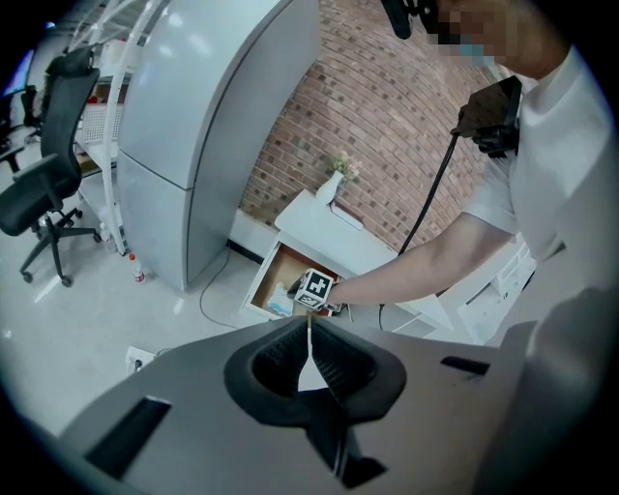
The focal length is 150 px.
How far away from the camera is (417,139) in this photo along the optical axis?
0.743 meters

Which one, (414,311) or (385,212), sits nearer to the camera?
(414,311)

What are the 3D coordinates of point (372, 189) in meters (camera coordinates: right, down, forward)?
(0.437, -0.402, 0.963)

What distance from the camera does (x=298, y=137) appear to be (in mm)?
829

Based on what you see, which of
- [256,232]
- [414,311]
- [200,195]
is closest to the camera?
[200,195]

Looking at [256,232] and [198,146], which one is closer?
[198,146]

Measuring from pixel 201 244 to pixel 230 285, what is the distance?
1.403 ft

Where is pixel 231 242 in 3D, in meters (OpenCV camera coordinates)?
(-0.741, -0.028, 1.258)

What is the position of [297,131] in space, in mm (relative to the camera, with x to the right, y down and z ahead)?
(-92, -738, 810)

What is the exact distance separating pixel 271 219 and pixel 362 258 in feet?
2.627

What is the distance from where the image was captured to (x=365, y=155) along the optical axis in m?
0.852

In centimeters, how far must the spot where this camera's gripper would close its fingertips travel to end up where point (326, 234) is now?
51.9

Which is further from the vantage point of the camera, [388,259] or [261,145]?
[388,259]

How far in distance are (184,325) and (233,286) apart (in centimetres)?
44.5

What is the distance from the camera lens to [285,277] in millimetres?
648

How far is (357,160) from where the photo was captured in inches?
31.41

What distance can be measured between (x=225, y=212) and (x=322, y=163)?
717 millimetres

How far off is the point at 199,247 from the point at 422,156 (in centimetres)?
156.7

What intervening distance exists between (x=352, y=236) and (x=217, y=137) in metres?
0.763

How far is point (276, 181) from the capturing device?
0.991 m

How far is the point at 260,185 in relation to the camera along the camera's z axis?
1.010 m

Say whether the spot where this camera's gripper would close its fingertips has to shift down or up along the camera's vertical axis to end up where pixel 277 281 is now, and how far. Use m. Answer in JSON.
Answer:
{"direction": "down", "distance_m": 0.107}

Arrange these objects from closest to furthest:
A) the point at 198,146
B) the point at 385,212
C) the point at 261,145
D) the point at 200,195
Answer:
the point at 198,146 → the point at 200,195 → the point at 261,145 → the point at 385,212

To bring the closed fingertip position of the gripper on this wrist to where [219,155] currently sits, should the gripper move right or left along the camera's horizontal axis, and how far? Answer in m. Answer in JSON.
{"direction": "left", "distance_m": 0.368}

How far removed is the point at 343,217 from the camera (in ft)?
2.963

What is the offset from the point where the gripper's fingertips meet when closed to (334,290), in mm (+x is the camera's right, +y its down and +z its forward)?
(51, 66, 264)

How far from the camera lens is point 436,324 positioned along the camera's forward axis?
0.728 m
